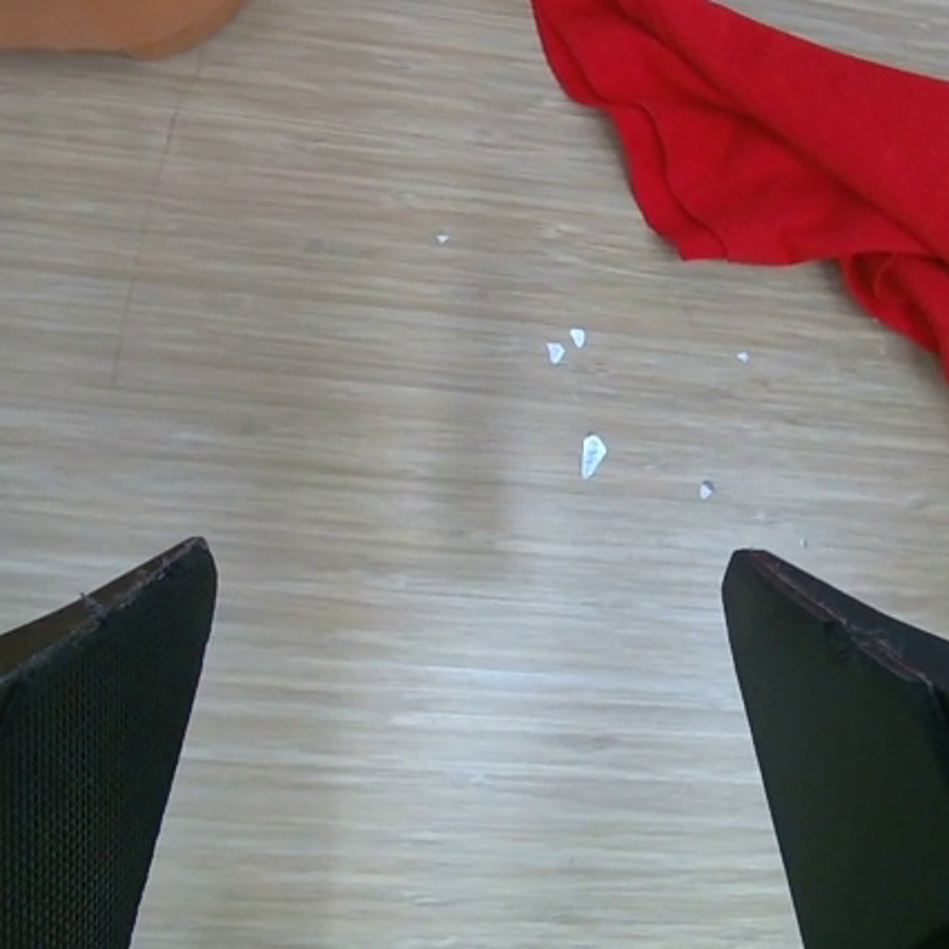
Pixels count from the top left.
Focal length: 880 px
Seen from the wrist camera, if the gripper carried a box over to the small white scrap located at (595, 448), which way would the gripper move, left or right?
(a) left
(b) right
(b) right
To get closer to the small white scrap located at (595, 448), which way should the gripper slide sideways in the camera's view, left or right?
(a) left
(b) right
(b) right
